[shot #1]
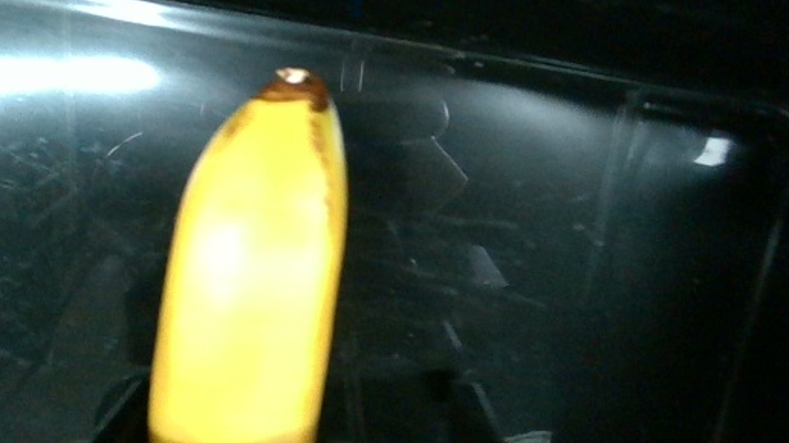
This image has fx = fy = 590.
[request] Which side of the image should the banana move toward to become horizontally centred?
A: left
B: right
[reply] B
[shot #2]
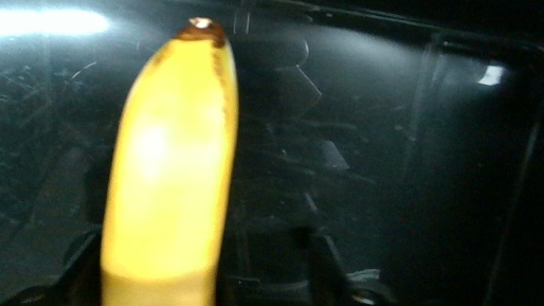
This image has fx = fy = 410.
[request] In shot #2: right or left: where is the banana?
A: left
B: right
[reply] A
